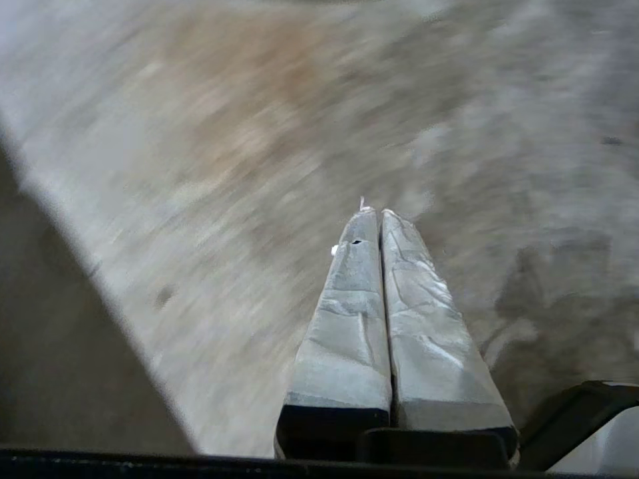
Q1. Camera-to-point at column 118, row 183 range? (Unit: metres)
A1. 0.650 metres.

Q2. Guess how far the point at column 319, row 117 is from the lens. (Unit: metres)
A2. 0.641 metres.

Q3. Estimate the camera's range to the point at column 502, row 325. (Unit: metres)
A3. 0.588 metres.

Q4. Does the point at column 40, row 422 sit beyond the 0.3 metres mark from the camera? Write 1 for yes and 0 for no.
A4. 1

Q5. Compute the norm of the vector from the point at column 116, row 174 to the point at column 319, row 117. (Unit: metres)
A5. 0.312 metres.

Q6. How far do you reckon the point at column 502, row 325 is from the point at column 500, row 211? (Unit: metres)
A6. 0.162 metres.

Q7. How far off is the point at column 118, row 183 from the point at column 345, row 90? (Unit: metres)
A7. 0.363 metres.

